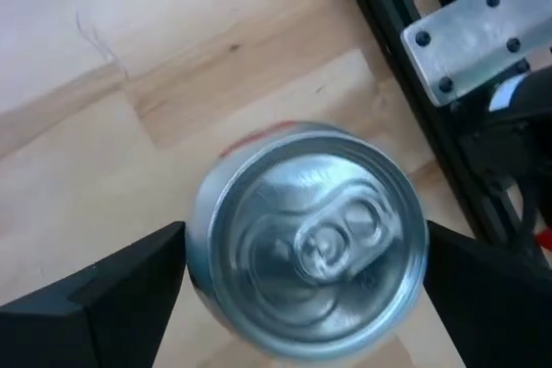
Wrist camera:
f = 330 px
- how far sideways is the silver can near (306,235) from the tool tip
- left by 0.3 centimetres
